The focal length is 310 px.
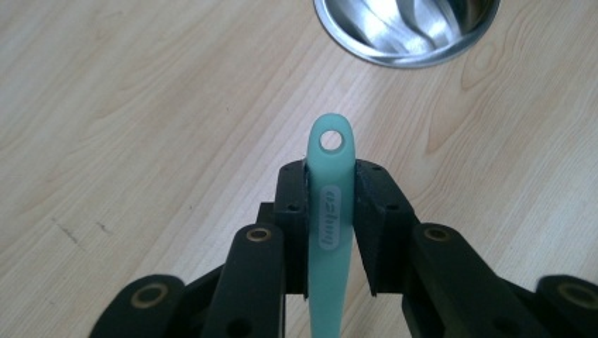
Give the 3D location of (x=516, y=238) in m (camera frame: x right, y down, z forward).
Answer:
(0.147, 0.047, 0.205)

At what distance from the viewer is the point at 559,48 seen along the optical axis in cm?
22.7

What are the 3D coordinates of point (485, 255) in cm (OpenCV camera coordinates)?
(12.6, 5.8, 20.5)

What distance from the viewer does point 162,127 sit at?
24.4cm

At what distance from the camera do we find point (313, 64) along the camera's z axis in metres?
0.24

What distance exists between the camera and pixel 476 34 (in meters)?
0.23

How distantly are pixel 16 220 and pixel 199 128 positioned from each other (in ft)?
0.54

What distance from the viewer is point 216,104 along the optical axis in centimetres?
24.4

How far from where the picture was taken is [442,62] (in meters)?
0.23

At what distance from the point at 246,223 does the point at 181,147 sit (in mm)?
80

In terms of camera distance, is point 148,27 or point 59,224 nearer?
point 59,224

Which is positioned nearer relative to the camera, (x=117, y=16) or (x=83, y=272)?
(x=83, y=272)

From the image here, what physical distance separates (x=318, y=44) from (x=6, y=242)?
29.1cm

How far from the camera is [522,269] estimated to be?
0.20 meters

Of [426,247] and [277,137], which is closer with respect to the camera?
[426,247]

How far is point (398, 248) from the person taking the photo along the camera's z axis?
7.8 centimetres

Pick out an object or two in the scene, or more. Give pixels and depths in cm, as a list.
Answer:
- mint-green silicone utensil handle (329, 211): 10.5 cm

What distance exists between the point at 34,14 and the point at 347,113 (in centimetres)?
29.4
